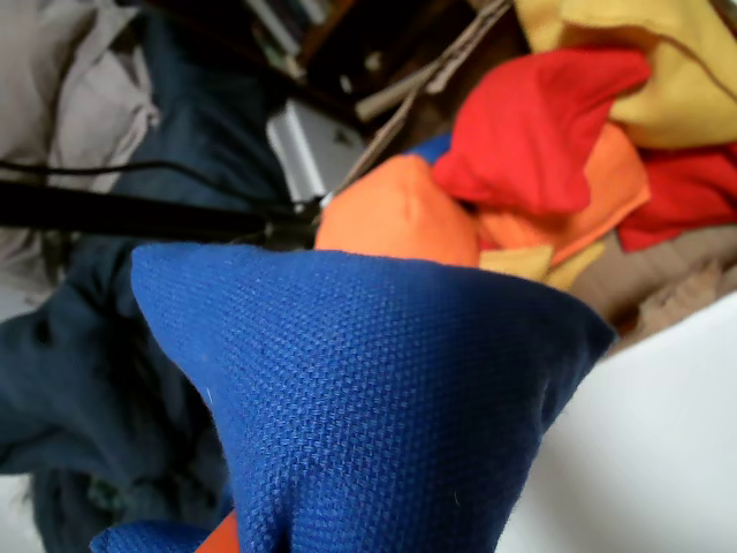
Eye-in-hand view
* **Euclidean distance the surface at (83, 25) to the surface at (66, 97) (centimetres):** 12
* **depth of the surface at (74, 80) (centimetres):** 67
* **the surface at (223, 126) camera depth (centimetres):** 60
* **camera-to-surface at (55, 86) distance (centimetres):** 67
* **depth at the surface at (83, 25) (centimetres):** 66
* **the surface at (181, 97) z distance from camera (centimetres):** 61
